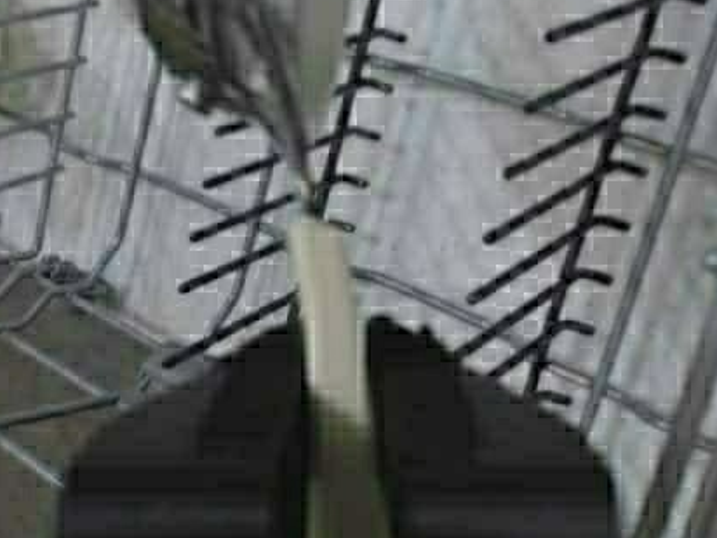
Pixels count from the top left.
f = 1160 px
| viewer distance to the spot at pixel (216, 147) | 47.1 cm |
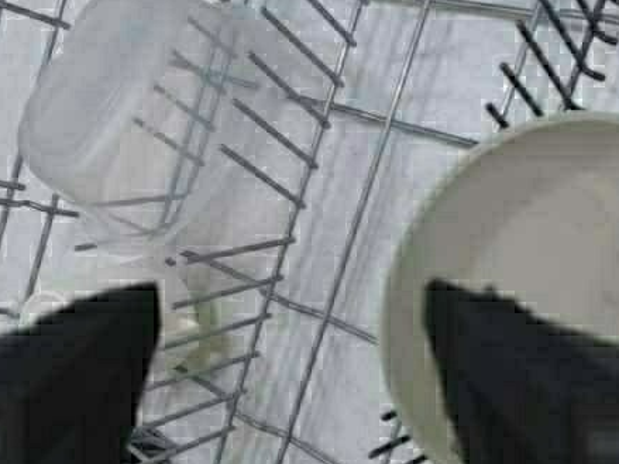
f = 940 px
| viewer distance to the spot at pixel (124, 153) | 49.4 cm |
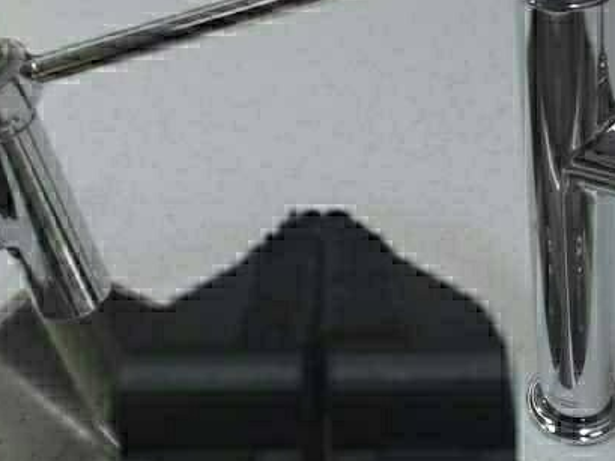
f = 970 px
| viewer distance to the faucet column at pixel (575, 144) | 40.7 cm |
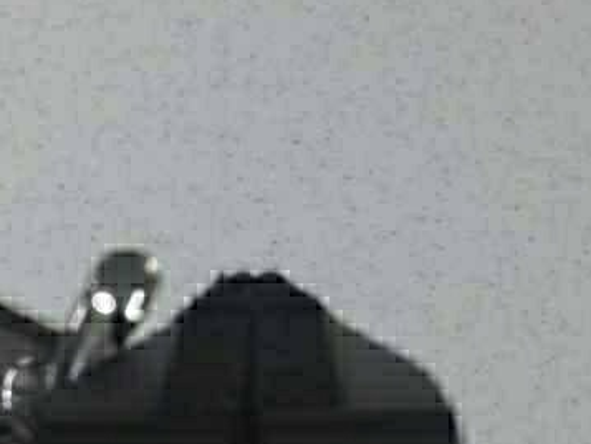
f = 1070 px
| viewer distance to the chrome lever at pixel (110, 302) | 21.4 cm |
